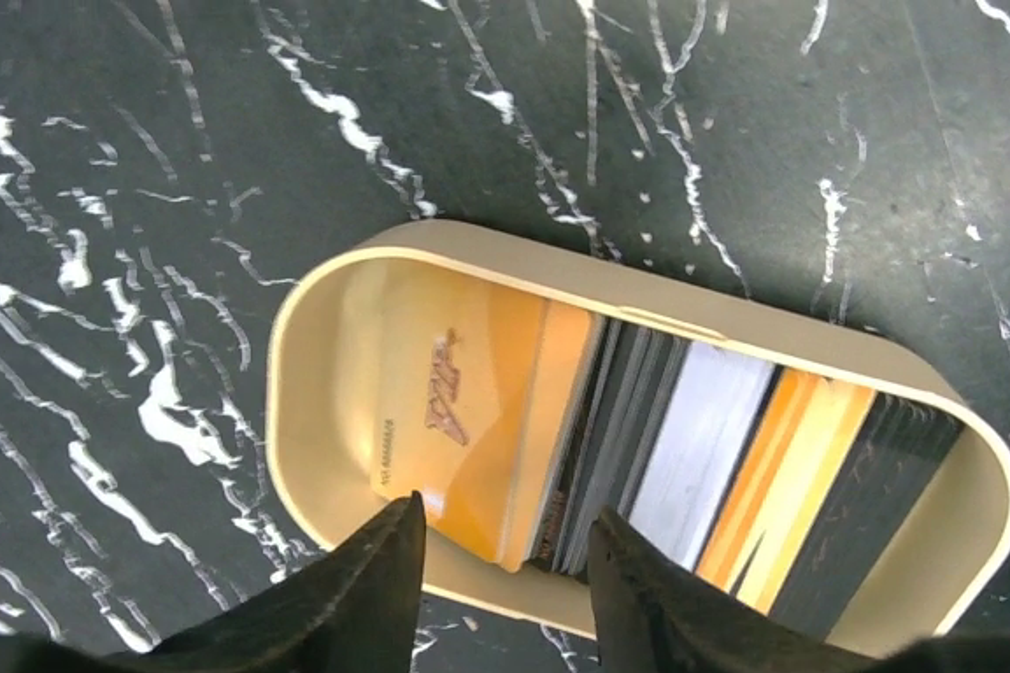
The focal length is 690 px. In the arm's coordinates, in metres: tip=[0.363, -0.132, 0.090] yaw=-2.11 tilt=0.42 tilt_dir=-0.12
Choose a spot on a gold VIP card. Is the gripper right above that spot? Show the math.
Gold VIP card: pixel (479, 384)
Going straight down, the gripper lands at: (533, 423)
Gap right in the picture ≈ -0.015 m
Gap up in the picture ≈ 0.008 m
Picture right, in the arm's axes = (cos(yaw), sin(yaw)) = (cos(-2.11), sin(-2.11)) = (-0.513, -0.858)
Picture up, in the arm's axes = (-sin(yaw), cos(yaw)) = (0.858, -0.513)
Move = gap right × picture right + gap up × picture up = -0.015 × (-0.513, -0.858) + 0.008 × (0.858, -0.513) = (0.015, 0.009) m
Goal = tip + move = (0.363, -0.132) + (0.015, 0.009) = (0.378, -0.123) m
Length of the move = √(0.015² + 0.009²) = 0.017 m
Lined up (within 0.02 m)? 0.017 < 0.02, so yes
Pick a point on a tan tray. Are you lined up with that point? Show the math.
Tan tray: pixel (958, 533)
Going straight down, the gripper lands at: (533, 423)
Gap right in the picture ≈ 0.112 m
Gap up in the picture ≈ -0.022 m
Picture right, in the arm's axes = (cos(yaw), sin(yaw)) = (cos(-2.11), sin(-2.11)) = (-0.513, -0.858)
Picture up, in the arm's axes = (-sin(yaw), cos(yaw)) = (0.858, -0.513)
Move = gap right × picture right + gap up × picture up = 0.112 × (-0.513, -0.858) + (-0.022) × (0.858, -0.513) = (-0.076, -0.085) m
Goal = tip + move = (0.363, -0.132) + (-0.076, -0.085) = (0.287, -0.217) m
Length of the move = √((-0.076)² + (-0.085)²) = 0.114 m
Lined up (within 0.02 m)? 0.114 ≥ 0.02, so no
